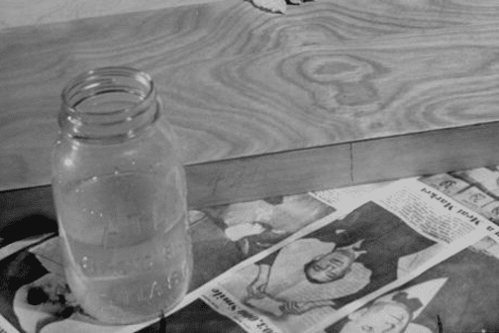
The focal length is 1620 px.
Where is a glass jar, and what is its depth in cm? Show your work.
Pixel: (120, 197)
Edges: (104, 68), (134, 322)
Size in pixels = √((134 − 104)² + (322 − 68)²) = 256 px
Actual size ≈ 17.7 cm
Depth = focal length × actual size / size in pixels = 1620 × 17.7 / 256 = 112.0 cm
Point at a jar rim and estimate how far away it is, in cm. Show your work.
Pixel: (108, 108)
Edges: (61, 107), (155, 95)
Size in pixels = √((155 − 61)² + (107 − 95)²) = 95 px
Actual size ≈ 6.5 cm
Depth = focal length × actual size / size in pixels = 1620 × 6.5 / 95 = 110.8 cm
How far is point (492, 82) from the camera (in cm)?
125.7
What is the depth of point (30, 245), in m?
1.191
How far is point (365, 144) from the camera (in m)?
1.211
